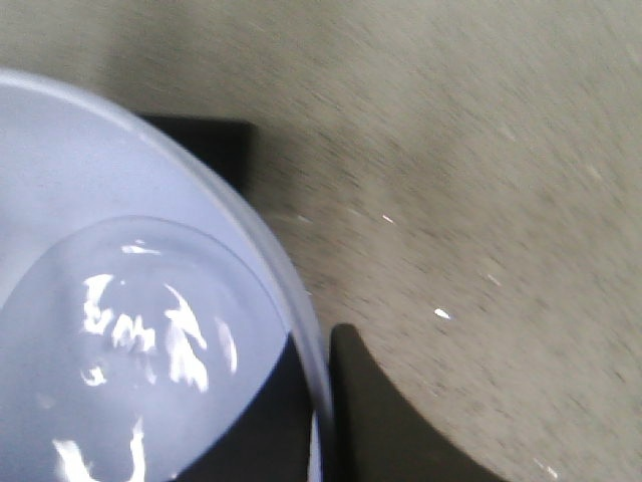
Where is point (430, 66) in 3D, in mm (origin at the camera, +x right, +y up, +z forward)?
(71, 109, 329)

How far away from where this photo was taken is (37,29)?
394mm

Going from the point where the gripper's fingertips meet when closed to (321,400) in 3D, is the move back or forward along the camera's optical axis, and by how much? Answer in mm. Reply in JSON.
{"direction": "back", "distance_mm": 21}

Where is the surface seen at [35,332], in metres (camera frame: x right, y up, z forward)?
(-0.088, -0.031, 0.150)

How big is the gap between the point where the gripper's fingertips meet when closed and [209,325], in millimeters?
45

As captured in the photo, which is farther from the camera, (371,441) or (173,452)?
(173,452)

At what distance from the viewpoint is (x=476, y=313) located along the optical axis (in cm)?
28.5

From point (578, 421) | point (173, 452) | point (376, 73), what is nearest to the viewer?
point (173, 452)

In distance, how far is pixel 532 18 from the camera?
0.325 meters

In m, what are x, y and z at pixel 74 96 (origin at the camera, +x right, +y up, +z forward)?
(-0.057, 0.031, 0.114)

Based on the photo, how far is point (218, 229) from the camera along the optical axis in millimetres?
137

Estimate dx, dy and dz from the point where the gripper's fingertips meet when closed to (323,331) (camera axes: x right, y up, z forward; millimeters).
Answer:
(-2, -29, 177)

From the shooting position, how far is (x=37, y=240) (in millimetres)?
149

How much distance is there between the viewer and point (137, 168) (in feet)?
0.427

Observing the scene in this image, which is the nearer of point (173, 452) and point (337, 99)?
point (173, 452)

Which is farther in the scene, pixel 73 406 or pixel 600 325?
pixel 600 325

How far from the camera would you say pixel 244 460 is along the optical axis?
6.6 centimetres

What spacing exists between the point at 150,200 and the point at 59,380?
0.063 metres

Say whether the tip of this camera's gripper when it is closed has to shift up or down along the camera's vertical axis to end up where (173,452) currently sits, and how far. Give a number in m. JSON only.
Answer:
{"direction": "down", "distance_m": 0.033}

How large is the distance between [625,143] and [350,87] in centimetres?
17.3

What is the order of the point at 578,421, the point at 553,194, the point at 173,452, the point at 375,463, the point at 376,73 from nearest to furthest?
the point at 375,463, the point at 173,452, the point at 578,421, the point at 553,194, the point at 376,73

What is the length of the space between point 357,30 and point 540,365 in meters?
0.245

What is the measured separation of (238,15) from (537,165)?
0.235 metres

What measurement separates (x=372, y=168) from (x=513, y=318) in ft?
0.408

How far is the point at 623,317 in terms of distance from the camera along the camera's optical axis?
0.273m

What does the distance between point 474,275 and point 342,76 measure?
0.160m

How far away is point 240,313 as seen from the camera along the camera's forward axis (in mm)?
142
